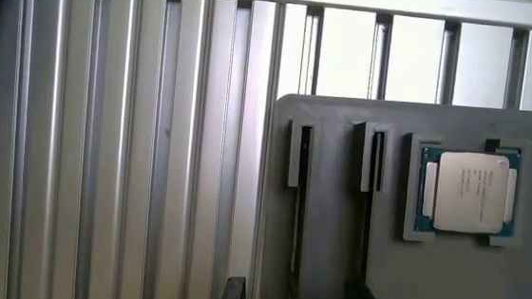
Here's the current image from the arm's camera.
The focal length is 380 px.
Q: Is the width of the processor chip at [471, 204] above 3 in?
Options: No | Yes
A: No
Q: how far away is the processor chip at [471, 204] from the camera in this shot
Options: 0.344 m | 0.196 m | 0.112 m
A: 0.196 m
